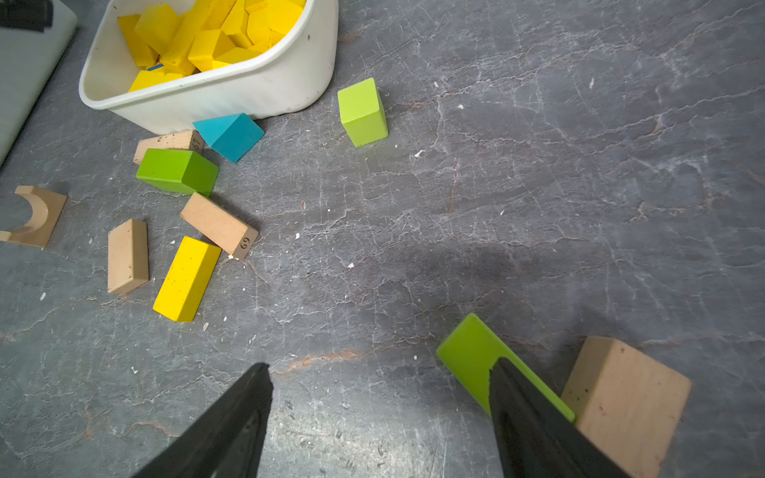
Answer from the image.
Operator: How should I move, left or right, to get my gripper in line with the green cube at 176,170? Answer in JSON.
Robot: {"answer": "left"}
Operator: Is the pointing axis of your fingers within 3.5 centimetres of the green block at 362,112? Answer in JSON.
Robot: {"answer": false}
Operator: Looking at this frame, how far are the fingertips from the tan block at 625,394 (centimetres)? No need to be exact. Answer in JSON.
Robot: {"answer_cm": 11}
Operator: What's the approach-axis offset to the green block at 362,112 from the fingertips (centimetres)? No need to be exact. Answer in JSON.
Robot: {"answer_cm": 15}
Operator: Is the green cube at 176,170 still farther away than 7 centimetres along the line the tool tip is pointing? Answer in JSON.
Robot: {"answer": true}
